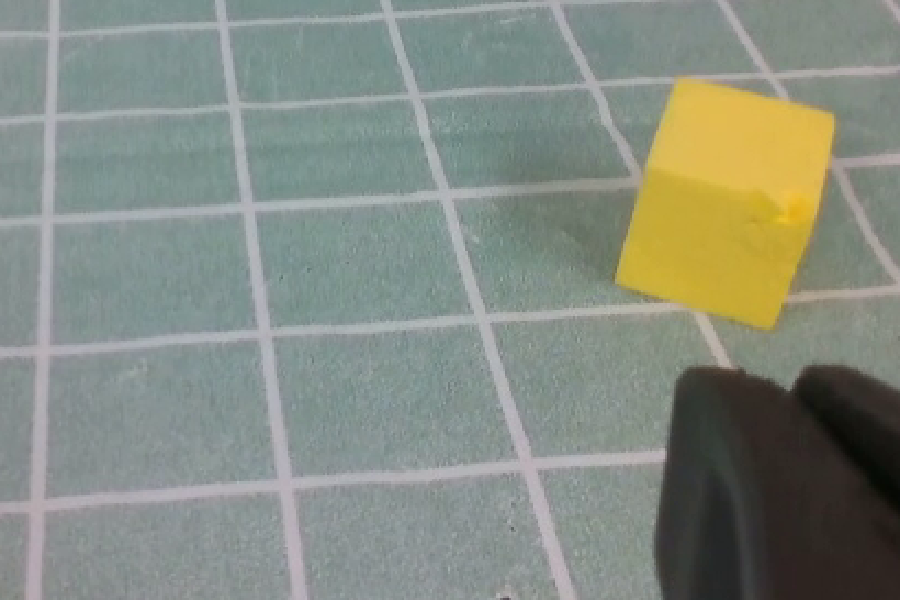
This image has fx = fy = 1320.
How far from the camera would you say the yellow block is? About 27.7 cm.
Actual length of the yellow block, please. About 4.9 cm.
